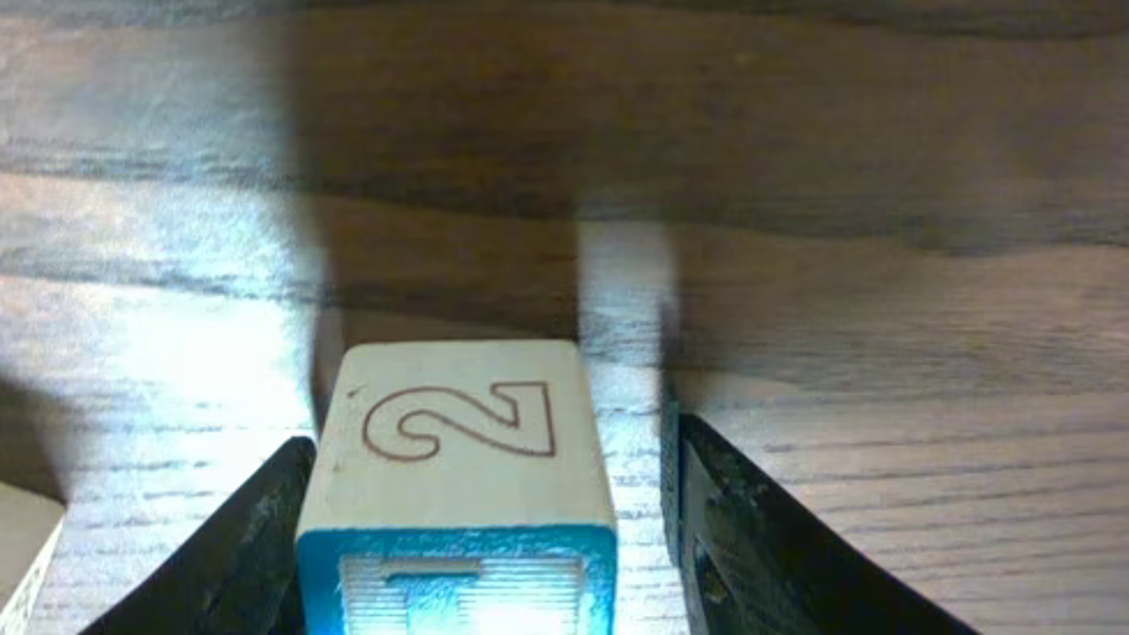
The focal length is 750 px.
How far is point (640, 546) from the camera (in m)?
0.109
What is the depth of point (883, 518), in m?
0.107
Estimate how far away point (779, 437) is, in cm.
10.1
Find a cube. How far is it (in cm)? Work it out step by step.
Position in the image: (458, 539)
Edge pixels: (310, 488), (608, 488)
Span in the image = 608 - 310 = 298 px
True span: about 2.9 cm
Distance from the camera = focal length * true span / span in the image = 750 * 2.9 / 298 = 7.3 cm
